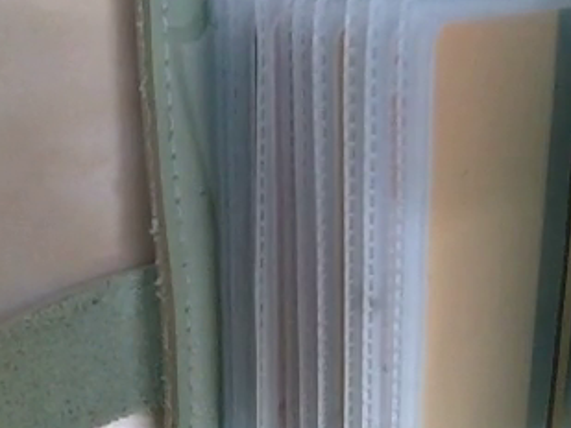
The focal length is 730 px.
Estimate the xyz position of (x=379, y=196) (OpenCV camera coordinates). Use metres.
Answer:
(0.011, -0.002, 0.090)

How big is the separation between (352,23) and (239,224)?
0.099 ft

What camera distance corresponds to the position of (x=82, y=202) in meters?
0.09

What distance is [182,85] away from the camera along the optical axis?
9.8 centimetres

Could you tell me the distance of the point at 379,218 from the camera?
9.1 centimetres

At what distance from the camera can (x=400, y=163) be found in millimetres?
90

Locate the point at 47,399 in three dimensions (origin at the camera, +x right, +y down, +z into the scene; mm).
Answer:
(-32, 25, 93)

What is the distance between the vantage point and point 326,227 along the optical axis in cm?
9.3

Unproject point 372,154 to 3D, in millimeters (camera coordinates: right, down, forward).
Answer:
(10, -7, 89)

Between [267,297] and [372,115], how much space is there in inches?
1.11

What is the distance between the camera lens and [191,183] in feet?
0.33

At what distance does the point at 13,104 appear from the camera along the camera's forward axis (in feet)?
0.27

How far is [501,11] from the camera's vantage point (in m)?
0.10

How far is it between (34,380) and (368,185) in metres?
0.05

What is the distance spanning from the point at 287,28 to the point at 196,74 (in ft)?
0.05

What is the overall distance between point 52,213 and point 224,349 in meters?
0.03

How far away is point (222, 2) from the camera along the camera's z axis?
9.5 centimetres
